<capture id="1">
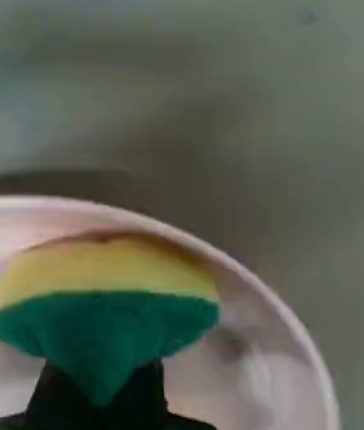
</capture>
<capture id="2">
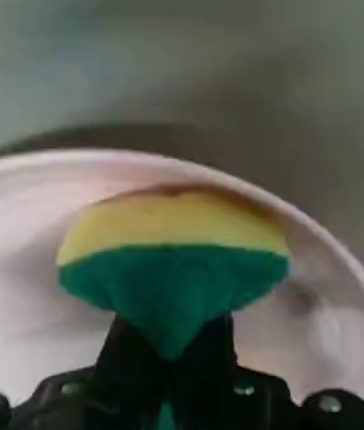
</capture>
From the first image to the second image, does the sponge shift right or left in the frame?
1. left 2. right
2
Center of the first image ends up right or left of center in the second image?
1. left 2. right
2
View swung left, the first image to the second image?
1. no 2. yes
2
